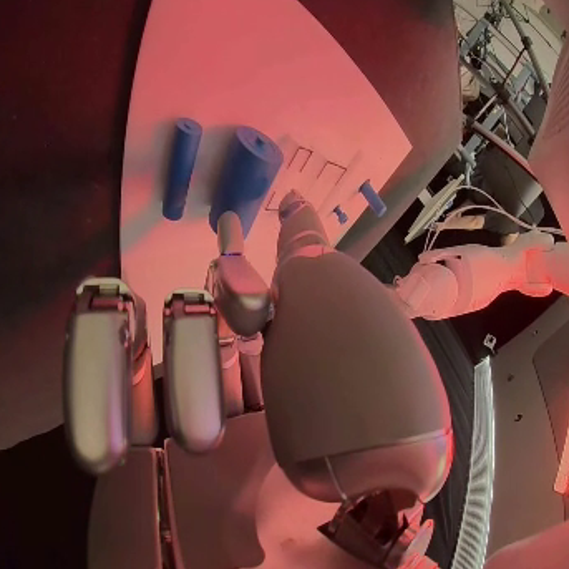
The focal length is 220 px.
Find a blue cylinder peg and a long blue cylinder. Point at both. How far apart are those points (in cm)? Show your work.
Blue cylinder peg: pixel (374, 198), depth ≈ 26.7 cm
Long blue cylinder: pixel (251, 165), depth ≈ 11.7 cm
Offset in the image plane ≈ 14.4 cm
Depth offset = 26.7 − 11.7 = 15.0 cm
Distance = √(offset in the image plane² + depth offset²) = √(14.4² + 15.0²) = 20.8 cm
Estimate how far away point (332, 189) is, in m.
0.242
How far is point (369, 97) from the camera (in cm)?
16.7
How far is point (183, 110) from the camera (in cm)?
9.6
